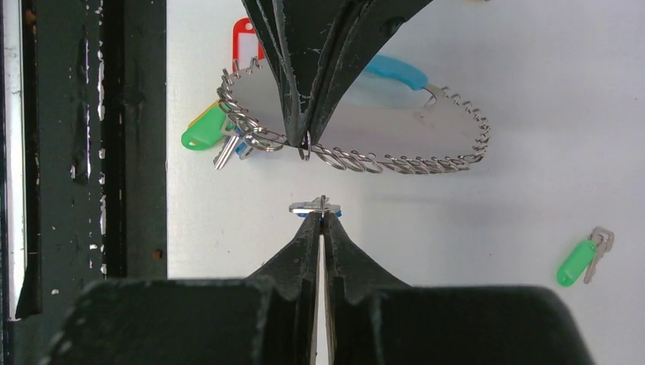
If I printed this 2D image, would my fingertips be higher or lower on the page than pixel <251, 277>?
Higher

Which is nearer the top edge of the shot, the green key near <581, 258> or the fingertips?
The fingertips

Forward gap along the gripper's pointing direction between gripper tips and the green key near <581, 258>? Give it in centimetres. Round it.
Roughly 5 centimetres

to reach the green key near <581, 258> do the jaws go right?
Yes

